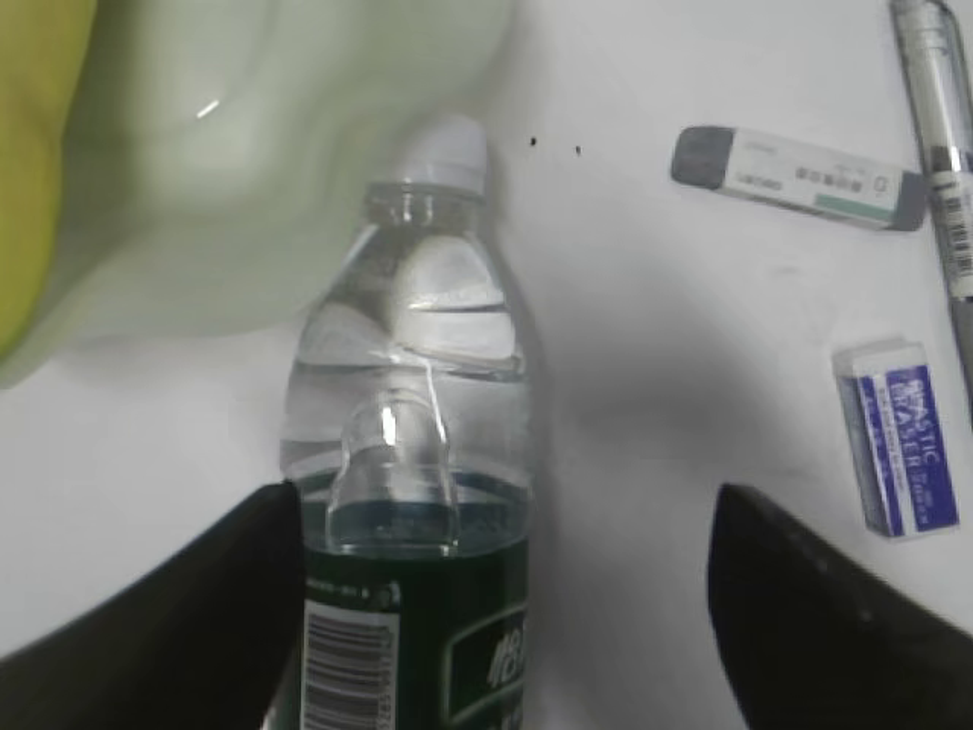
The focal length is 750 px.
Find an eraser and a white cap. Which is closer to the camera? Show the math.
Eraser: at (884, 376), depth ~ 19.8 cm
White cap: at (444, 155), depth ~ 16.4 cm
Compare the depths: 16.4 < 19.8
Answer: white cap
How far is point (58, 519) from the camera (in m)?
0.21
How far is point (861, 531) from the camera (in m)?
0.21
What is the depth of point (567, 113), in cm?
20.4
